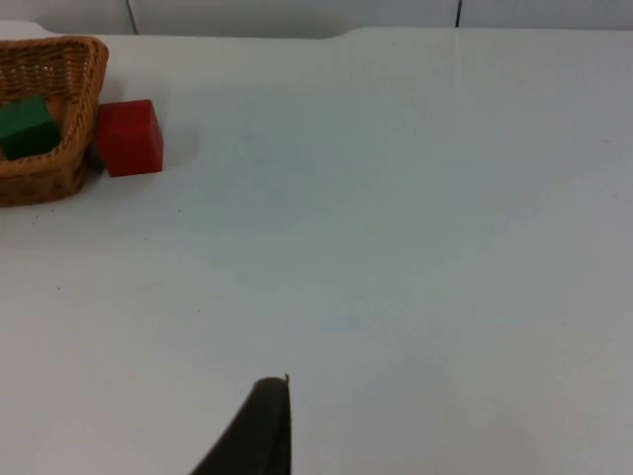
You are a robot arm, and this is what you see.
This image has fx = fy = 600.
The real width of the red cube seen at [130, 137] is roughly 6.3 cm.
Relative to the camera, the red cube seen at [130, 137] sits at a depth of 54.1 cm.
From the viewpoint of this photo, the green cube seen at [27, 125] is 52.5 cm away.
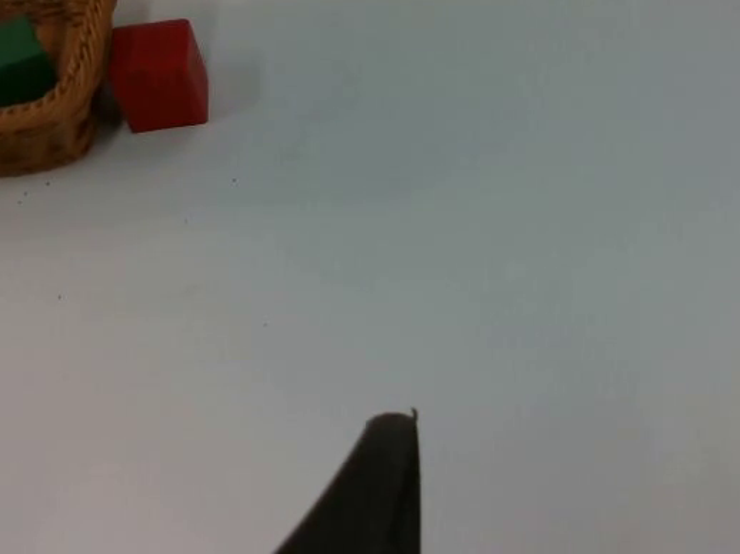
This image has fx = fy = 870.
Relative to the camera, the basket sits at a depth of 52.5 cm.
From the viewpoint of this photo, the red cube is 53.7 cm away.
